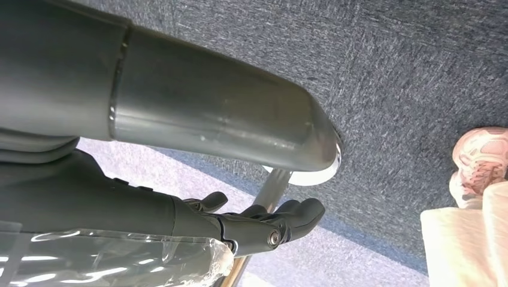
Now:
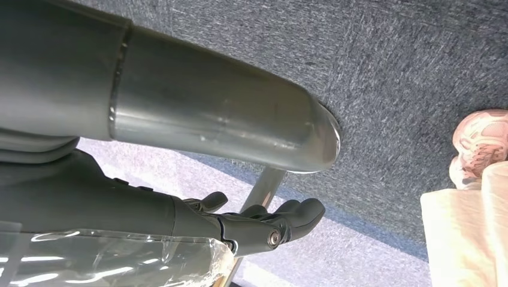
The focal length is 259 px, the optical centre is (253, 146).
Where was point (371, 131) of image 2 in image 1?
[371, 145]
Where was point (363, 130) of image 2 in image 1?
[364, 144]
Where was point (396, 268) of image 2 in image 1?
[397, 282]
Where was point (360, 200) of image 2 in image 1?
[361, 212]
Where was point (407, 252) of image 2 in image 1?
[407, 265]
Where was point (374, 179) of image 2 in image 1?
[374, 192]
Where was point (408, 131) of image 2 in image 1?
[408, 146]
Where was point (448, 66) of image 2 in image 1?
[447, 84]
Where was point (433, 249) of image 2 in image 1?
[433, 266]
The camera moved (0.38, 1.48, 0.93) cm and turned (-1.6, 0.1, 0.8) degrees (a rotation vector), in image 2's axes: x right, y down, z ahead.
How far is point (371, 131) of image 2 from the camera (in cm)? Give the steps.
Same point in image 1: (371, 145)
Lens distortion: small
Corrected for the turn = (371, 145) rotated by (1.6, -0.1, -0.8) degrees = (370, 136)
Disparity in y = 136 - 131 = 5 px, too small to triangulate
Depth ≈ 72.0 cm
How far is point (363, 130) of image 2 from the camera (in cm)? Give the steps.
Same point in image 1: (364, 144)
Lens distortion: small
Corrected for the turn = (364, 144) rotated by (1.6, -0.1, -0.8) degrees = (363, 135)
Disparity in y = 135 - 130 = 5 px, too small to triangulate
Depth ≈ 73.1 cm
